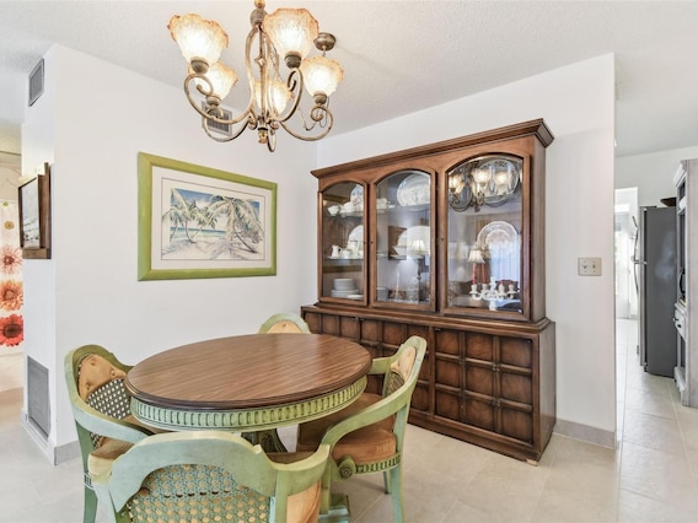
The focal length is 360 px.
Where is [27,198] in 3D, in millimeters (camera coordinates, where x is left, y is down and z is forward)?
(2181, -430, 2461)

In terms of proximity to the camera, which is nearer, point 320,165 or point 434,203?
point 434,203

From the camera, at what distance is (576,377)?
8.05 ft

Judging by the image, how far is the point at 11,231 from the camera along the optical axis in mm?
4613

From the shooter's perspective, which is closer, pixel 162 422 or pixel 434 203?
pixel 162 422

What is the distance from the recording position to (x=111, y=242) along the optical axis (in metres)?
2.39

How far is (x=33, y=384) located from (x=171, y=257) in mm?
1241

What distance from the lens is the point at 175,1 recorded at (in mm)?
1832

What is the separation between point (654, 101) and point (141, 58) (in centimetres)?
390

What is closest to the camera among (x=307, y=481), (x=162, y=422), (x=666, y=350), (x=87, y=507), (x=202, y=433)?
(x=202, y=433)

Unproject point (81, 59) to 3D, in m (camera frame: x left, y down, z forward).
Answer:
(1.67, -1.26, 2.26)

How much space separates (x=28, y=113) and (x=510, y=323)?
11.7 ft

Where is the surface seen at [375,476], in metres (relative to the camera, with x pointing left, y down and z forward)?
(-0.15, 1.21, 2.05)

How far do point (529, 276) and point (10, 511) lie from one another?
10.00ft

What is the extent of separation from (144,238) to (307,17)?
6.08 feet

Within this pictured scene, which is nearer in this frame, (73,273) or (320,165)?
(73,273)

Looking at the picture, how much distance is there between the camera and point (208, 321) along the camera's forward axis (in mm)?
2889

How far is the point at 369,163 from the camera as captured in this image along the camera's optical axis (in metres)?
3.01

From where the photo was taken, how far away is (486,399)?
7.65ft

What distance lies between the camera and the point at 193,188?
2.79 m

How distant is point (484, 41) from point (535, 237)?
4.01 ft

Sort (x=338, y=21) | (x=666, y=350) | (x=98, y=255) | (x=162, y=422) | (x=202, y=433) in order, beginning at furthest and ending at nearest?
(x=666, y=350) > (x=98, y=255) > (x=338, y=21) > (x=162, y=422) > (x=202, y=433)

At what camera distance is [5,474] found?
6.83 ft
